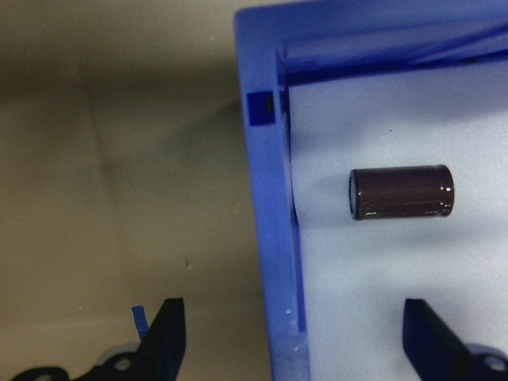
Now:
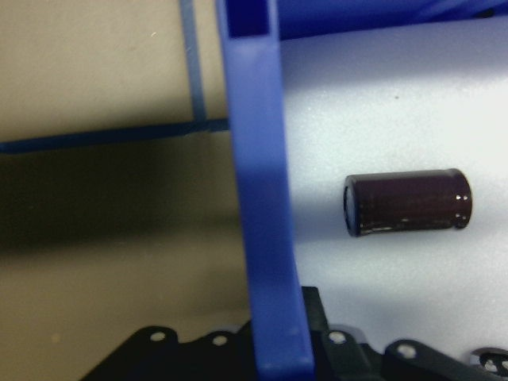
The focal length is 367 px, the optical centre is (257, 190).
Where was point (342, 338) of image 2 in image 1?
on the gripper
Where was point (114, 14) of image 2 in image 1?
out of view
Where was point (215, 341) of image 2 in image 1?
on the gripper
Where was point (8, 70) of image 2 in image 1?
out of view
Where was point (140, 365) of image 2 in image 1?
on the gripper
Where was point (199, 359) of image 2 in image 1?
on the gripper
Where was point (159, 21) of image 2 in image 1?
out of view
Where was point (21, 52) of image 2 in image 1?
out of view
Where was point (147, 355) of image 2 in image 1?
on the gripper
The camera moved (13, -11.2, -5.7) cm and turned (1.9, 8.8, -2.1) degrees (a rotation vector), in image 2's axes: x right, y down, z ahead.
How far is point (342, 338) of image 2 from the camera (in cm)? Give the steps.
Match in image 1: it moves with the camera, so can't triangulate
Depth by eye ≈ 11.3 cm
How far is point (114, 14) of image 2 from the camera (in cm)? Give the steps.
Match in image 1: out of view, so can't triangulate
Depth by eye ≈ 26.5 cm
